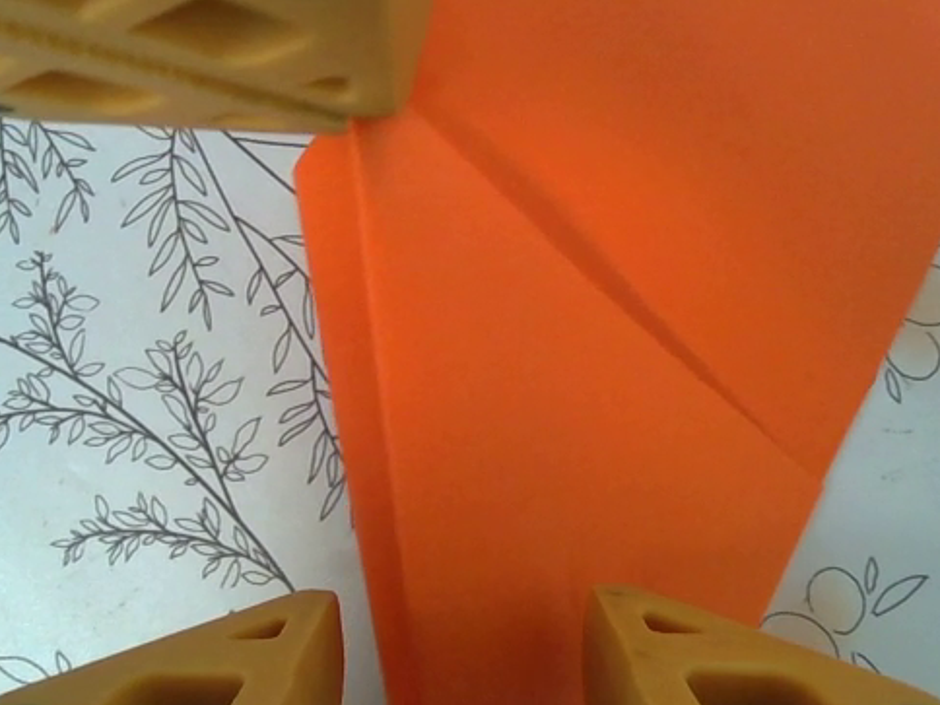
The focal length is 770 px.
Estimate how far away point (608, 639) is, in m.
0.08
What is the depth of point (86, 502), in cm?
11.9
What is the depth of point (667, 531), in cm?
11.5
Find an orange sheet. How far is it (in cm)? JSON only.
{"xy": [618, 270], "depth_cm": 11.8}
